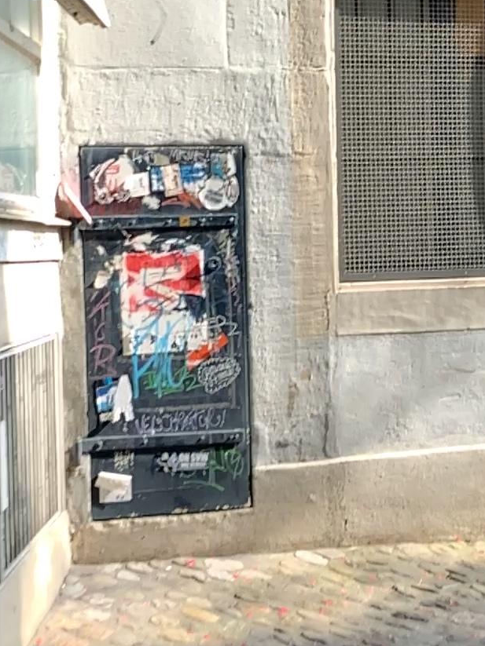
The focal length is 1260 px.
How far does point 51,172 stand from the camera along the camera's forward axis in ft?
13.1

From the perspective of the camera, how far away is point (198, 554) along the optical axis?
4.22 metres

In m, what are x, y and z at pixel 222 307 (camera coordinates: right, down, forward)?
(-0.07, -0.05, 4.31)

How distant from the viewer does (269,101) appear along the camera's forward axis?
433 cm

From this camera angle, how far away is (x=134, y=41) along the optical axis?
13.6 feet

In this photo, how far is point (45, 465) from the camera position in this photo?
3832 mm

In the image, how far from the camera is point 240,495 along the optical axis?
4399 mm

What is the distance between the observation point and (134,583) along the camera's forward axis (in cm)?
396

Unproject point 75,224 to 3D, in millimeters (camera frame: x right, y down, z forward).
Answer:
(-553, -324, 4126)

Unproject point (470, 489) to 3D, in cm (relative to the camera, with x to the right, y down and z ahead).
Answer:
(83, 61, 466)

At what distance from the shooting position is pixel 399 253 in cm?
460

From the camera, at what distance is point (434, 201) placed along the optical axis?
4666mm
